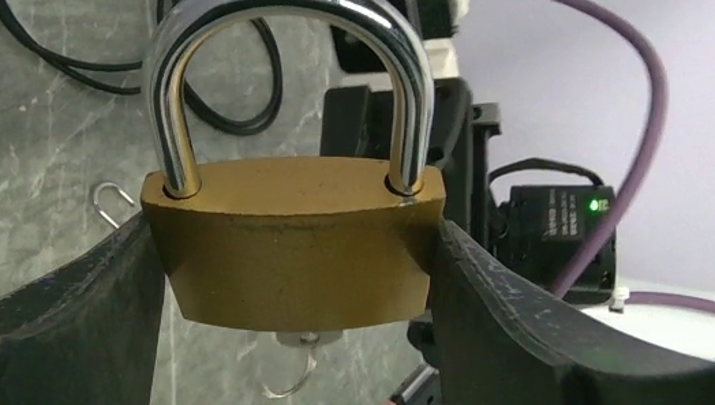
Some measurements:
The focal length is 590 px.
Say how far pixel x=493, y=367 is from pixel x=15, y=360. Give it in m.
roughly 0.07 meters
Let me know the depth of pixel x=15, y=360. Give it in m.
roughly 0.07 meters
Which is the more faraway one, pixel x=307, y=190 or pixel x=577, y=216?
pixel x=577, y=216
